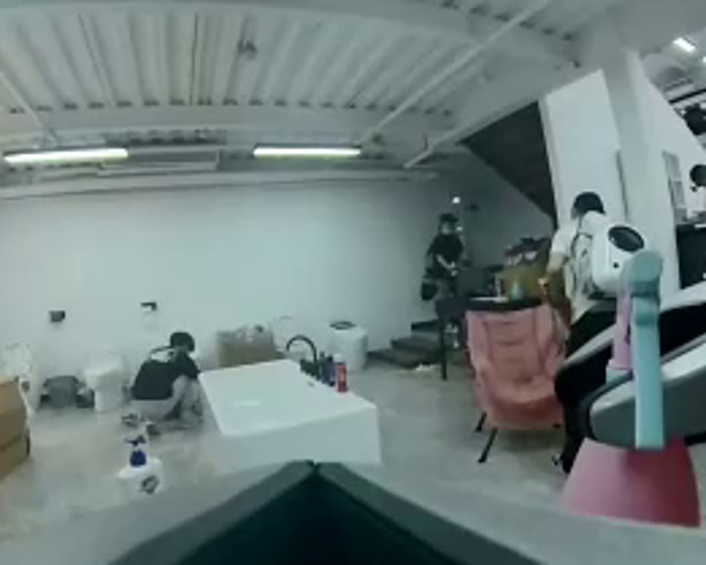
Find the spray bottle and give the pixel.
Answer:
[650, 436]

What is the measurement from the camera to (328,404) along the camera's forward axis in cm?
213.0

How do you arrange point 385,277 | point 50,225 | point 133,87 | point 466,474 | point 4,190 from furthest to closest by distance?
point 385,277 → point 50,225 → point 4,190 → point 133,87 → point 466,474

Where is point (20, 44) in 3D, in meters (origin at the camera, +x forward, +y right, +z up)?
(1.863, -2.104, 1.530)

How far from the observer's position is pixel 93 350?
425.3 centimetres

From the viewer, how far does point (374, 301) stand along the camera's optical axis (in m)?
5.646

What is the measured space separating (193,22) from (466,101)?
9.352 ft

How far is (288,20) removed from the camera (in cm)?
232.5

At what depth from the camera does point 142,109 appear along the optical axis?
3.124m

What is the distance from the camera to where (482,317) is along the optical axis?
2923 mm

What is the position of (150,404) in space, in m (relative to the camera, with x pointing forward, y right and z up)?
(3.091, -1.670, -1.040)

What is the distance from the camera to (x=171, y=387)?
3.124 m

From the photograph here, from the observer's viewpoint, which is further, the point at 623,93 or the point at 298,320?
the point at 298,320

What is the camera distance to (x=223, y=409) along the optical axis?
6.783 feet

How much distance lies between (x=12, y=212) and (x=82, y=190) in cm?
91.9

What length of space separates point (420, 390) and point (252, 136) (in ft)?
10.620

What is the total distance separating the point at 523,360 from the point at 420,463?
97.8cm
